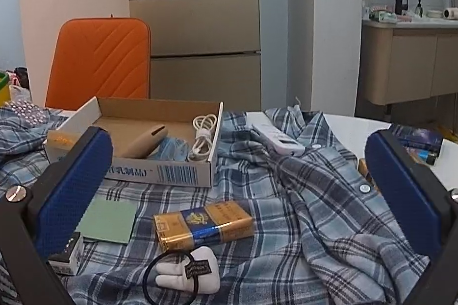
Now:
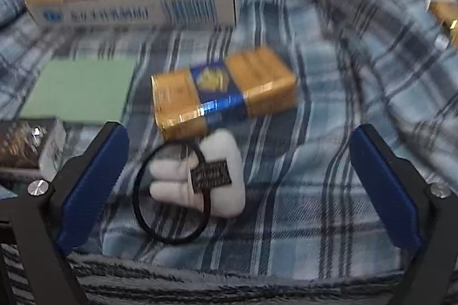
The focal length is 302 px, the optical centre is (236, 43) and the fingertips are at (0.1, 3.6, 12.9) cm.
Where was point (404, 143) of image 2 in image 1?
[328, 252]
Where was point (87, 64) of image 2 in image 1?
[98, 202]
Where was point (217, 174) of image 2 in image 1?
[202, 267]
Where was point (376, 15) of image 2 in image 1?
[310, 176]
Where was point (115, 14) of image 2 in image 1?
[120, 171]
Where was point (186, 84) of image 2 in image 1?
[179, 220]
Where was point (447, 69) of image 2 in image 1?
[367, 205]
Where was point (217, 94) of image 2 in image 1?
[200, 225]
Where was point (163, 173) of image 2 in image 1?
[165, 270]
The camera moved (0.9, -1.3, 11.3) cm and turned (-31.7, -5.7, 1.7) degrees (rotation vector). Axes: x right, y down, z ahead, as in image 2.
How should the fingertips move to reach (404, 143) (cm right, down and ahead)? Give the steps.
Match in image 1: (328, 252)
Lens distortion: too large to triangulate
Depth ≈ 15.6 cm
Right of the camera ≈ 10.3 cm
Down from the camera ≈ 6.1 cm
From the fingertips = (right, down, depth) - fingertips = (10.3, 6.1, 15.6) - (0.1, 3.6, 12.9) = (10.2, 2.5, 2.7) cm
Would closing now pinch that exact spot? no
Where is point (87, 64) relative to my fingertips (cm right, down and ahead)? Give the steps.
Match in image 1: (98, 202)
Lens distortion: too large to triangulate
Depth ≈ 24.6 cm
Right of the camera ≈ -13.3 cm
Down from the camera ≈ 1.9 cm
From the fingertips = (right, down, depth) - fingertips = (-13.3, 1.9, 24.6) - (0.1, 3.6, 12.9) = (-13.4, -1.7, 11.7) cm
Would closing now pinch that exact spot? no
